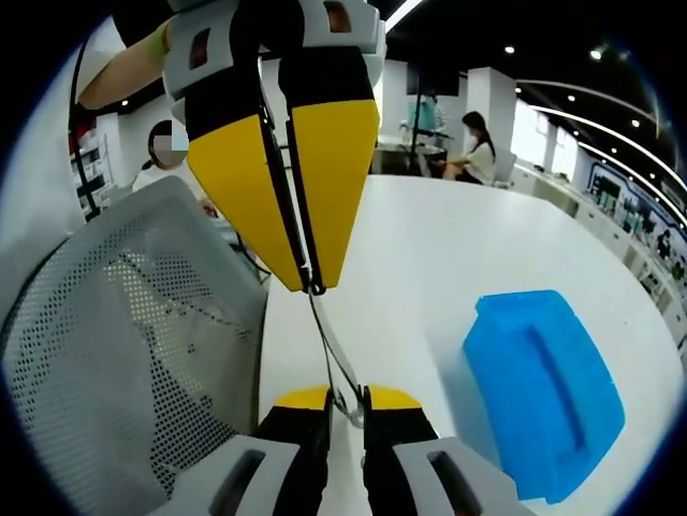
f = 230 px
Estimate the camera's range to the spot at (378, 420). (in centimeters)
~7 centimeters.
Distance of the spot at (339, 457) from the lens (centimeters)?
~11 centimeters.
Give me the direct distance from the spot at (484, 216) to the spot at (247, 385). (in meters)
~0.53 meters.
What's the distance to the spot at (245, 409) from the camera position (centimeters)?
~15 centimeters.
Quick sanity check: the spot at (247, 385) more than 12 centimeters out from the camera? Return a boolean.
True
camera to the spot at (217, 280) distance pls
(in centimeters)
~18 centimeters.
